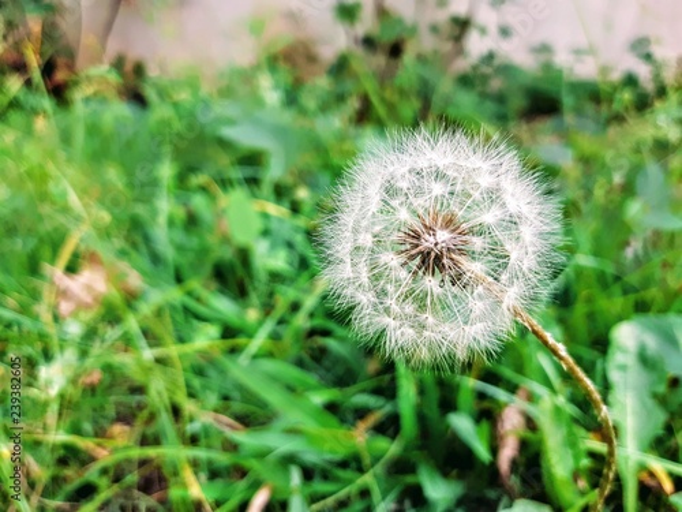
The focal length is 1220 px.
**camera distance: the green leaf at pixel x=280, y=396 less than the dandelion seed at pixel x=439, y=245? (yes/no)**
No.

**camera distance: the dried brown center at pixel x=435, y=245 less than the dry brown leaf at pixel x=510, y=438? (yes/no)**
Yes.

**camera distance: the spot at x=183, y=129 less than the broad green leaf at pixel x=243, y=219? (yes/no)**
No.

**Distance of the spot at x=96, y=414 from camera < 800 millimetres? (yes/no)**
Yes.

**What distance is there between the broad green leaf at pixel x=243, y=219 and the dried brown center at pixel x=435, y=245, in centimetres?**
13.9 centimetres.

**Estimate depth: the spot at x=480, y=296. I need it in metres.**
0.237 metres.

